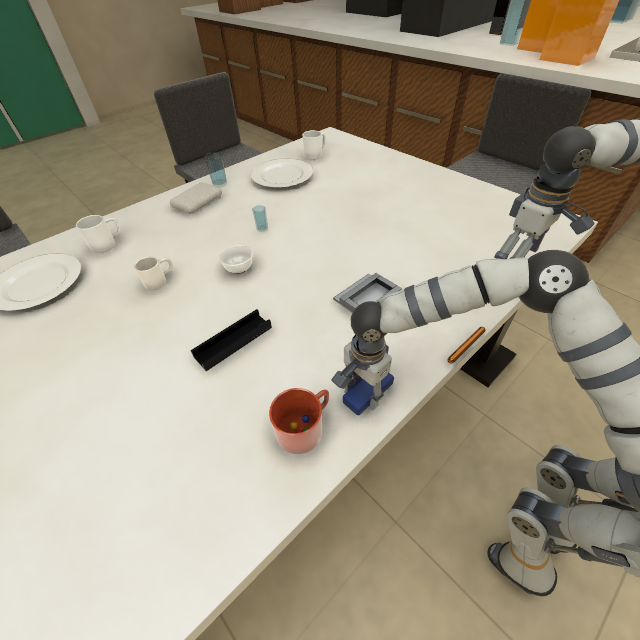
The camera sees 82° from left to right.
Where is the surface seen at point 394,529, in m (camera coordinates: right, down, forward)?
(0.261, 0.735, 1.293)

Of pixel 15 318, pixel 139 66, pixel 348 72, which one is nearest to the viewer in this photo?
pixel 15 318

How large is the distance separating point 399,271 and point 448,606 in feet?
3.435

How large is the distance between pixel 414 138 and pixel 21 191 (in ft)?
10.729

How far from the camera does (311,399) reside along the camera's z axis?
736mm

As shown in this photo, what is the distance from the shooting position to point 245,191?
1.474 m

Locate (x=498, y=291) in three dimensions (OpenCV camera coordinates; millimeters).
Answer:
(252, -40, 521)

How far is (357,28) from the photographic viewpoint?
2.693 m

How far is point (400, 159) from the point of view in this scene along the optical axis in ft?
5.313

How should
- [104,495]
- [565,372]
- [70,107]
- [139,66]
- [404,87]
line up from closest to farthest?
[104,495]
[565,372]
[404,87]
[70,107]
[139,66]

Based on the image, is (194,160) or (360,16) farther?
(360,16)

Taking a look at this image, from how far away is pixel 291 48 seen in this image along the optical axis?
3058 millimetres

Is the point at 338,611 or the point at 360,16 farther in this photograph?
the point at 360,16

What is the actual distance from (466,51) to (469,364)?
179.8 cm

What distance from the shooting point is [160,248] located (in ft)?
4.030

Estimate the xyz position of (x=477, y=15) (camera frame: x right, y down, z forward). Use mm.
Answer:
(1088, -2103, 2544)

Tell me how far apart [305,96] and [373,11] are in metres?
0.826

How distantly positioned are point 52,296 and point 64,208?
2389 millimetres

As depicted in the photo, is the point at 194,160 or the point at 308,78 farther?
the point at 308,78

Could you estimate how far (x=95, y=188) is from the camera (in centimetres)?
313.1

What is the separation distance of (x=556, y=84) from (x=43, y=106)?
4.641 metres

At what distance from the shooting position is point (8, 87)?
11.767 ft

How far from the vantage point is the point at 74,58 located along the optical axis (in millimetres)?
3901
